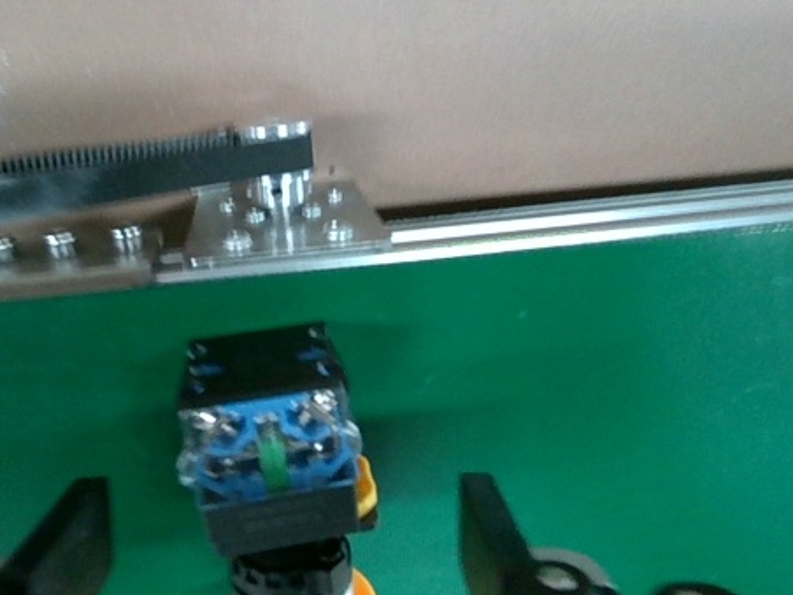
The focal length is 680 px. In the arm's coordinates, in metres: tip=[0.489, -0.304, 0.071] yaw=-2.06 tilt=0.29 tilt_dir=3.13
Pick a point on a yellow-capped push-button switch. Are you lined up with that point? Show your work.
Yellow-capped push-button switch: at (274, 473)
Where the gripper would land: (287, 498)
Error right in the image ~ -0.003 m
Error up in the image ~ 0.022 m
Image right, in the arm's axes = (cos(yaw), sin(yaw)) = (cos(-2.06), sin(-2.06)) = (-0.470, -0.883)
Image up, in the arm's axes = (-sin(yaw), cos(yaw)) = (0.883, -0.470)
Move = error right * image right + error up * image up = -0.003 * (-0.470, -0.883) + 0.022 * (0.883, -0.470) = (0.021, -0.008) m
Target = tip + move = (0.489, -0.304) + (0.021, -0.008) = (0.510, -0.312) m
Distance to move = sqrt(0.021**2 + (-0.008)**2) = 0.022 m
Lined up (within 0.02 m)? 0.022 >= 0.02, so no
